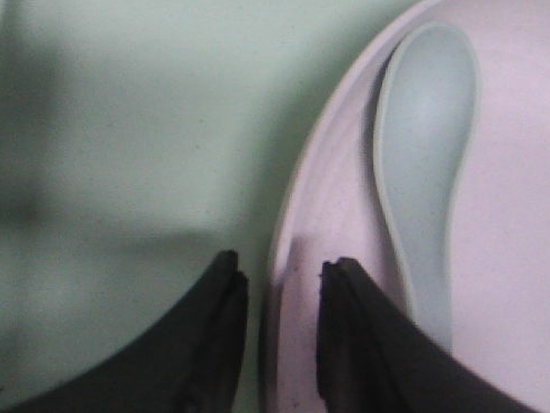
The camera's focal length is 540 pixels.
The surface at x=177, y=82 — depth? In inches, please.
5.5 inches
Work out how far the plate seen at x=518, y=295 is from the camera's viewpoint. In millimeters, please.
192 millimeters
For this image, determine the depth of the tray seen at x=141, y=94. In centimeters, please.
13.6 centimeters
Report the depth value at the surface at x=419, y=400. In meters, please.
0.072 meters
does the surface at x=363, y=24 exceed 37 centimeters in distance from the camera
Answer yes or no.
no
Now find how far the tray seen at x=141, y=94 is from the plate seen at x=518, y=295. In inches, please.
5.7 inches
